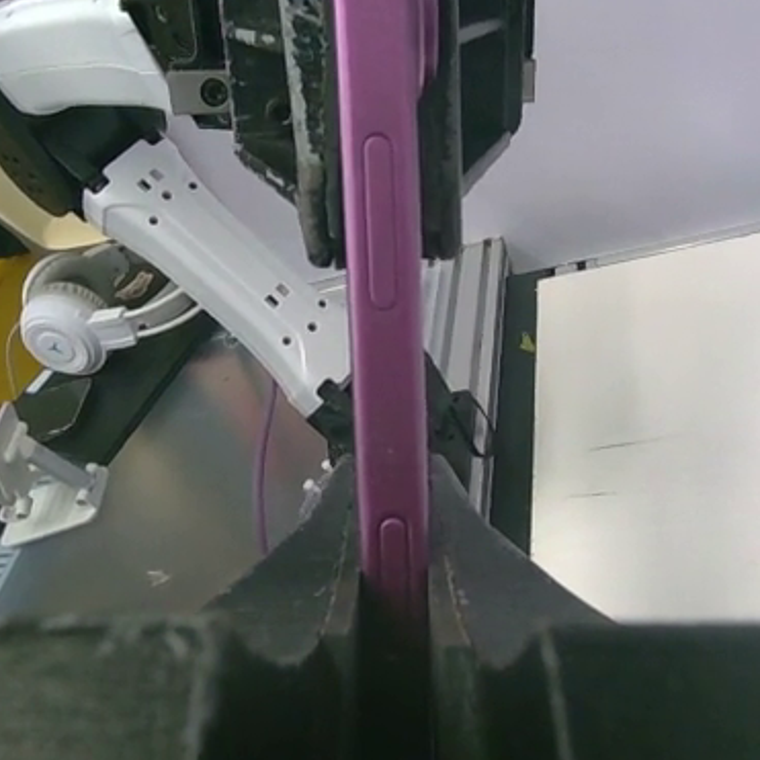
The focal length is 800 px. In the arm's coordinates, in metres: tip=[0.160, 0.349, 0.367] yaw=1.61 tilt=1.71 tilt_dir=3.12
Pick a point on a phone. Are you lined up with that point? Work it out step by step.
Phone: pixel (377, 183)
Spot straight below the gripper: below the image
Gap right in the image ~ 0.024 m
Gap up in the image ~ -0.020 m (measured parallel to the ground, though from here the point appears above the landing spot)
Image right, in the arm's axes = (cos(yaw), sin(yaw)) = (cos(1.61), sin(1.61)) = (-0.039, 0.999)
Image up, in the arm's axes = (-sin(yaw), cos(yaw)) = (-0.999, -0.039)
Move = gap right * image right + gap up * image up = 0.024 * (-0.039, 0.999) + (-0.020) * (-0.999, -0.039) = (0.019, 0.025) m
Target = tip + move = (0.160, 0.349) + (0.019, 0.025) = (0.179, 0.374) m
Distance to move = sqrt(0.019**2 + 0.025**2) = 0.031 m
Lined up (within 0.02 m)? 0.031 >= 0.02, so no
